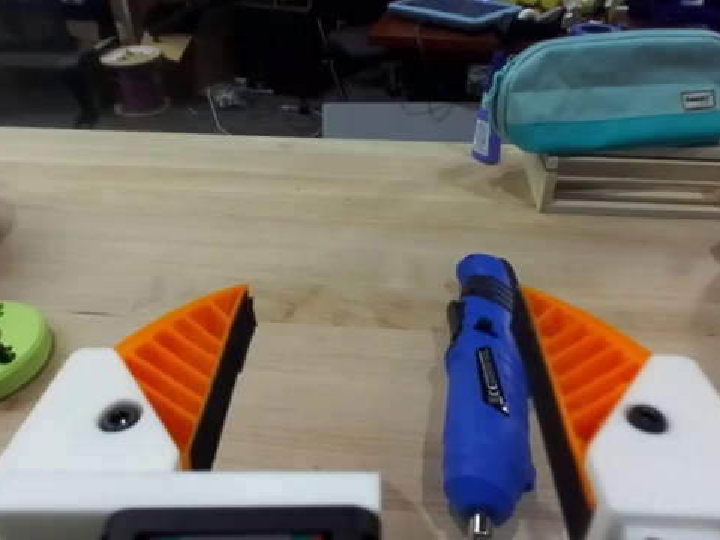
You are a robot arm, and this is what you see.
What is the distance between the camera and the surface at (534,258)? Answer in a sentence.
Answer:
From the viewpoint of this photo, the surface at (534,258) is 470 mm away.
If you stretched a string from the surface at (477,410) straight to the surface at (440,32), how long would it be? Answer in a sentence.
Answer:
The actual distance between the surface at (477,410) and the surface at (440,32) is close to 1268 mm.
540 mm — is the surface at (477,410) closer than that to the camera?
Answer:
yes
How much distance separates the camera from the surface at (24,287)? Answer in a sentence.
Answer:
The surface at (24,287) lies at roughly 445 mm from the camera.
